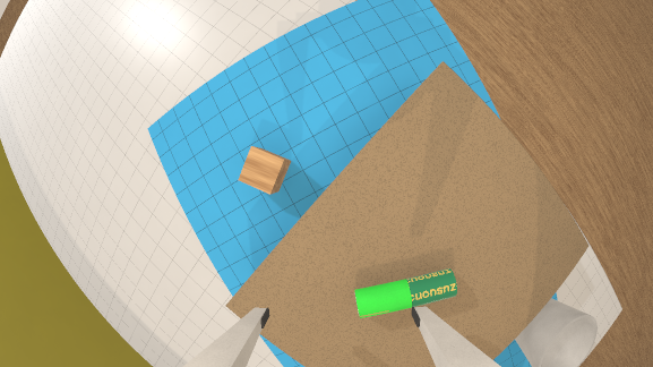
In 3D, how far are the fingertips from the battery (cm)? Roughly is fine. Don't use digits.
Five centimetres

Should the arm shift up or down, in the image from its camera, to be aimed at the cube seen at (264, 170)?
Up

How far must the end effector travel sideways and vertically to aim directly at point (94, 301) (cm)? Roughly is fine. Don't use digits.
Thirty-seven centimetres to the left, ten centimetres down

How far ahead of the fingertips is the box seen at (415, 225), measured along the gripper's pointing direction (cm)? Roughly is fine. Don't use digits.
Four centimetres

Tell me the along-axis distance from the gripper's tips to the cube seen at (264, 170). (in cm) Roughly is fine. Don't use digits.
Nine centimetres

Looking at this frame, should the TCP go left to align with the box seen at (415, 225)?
No

